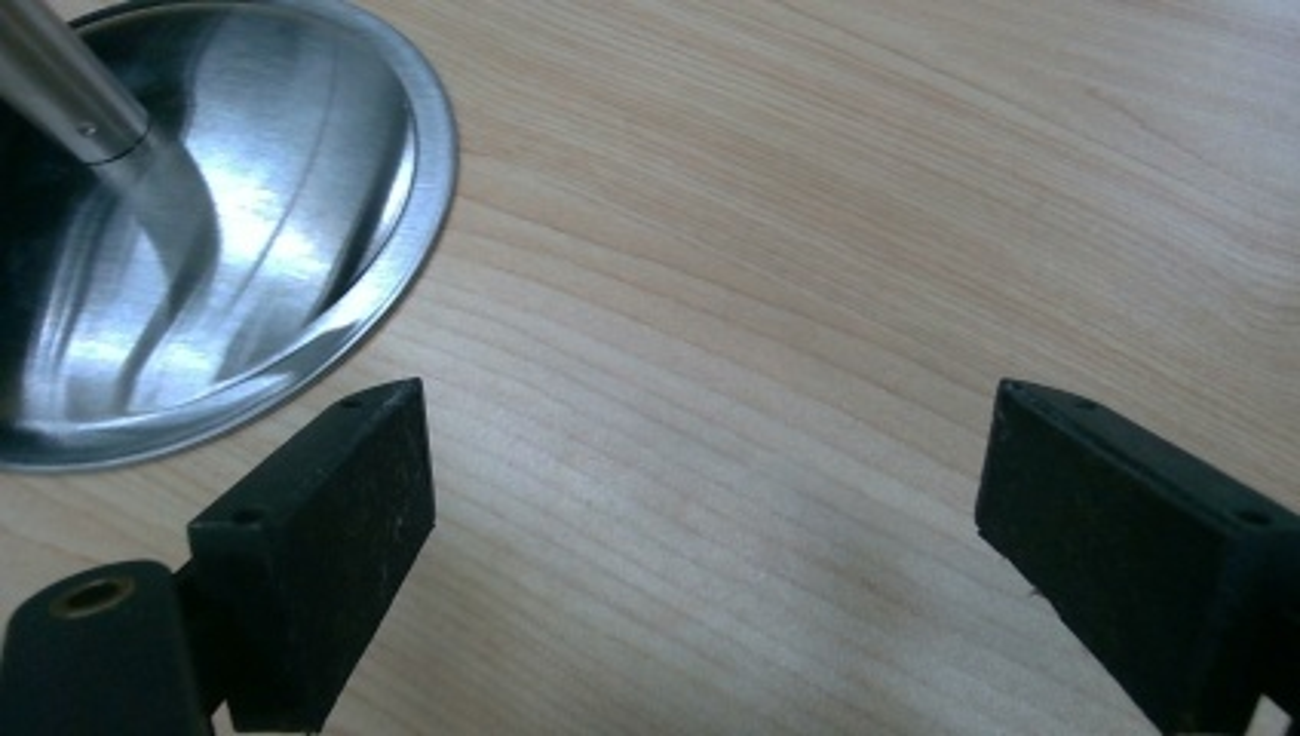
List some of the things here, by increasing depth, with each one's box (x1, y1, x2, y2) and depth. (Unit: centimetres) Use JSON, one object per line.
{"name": "silver metal rod", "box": [0, 0, 147, 166], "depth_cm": 13.2}
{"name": "silver metal bowl", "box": [0, 0, 457, 469], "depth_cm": 16.5}

